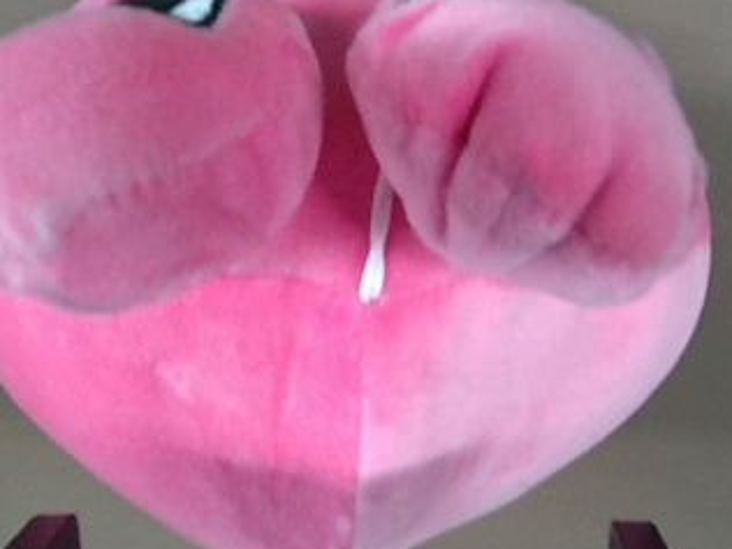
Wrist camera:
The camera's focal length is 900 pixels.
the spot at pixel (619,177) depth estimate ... 11.1 cm
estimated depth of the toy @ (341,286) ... 15.4 cm
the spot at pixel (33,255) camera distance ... 10.4 cm
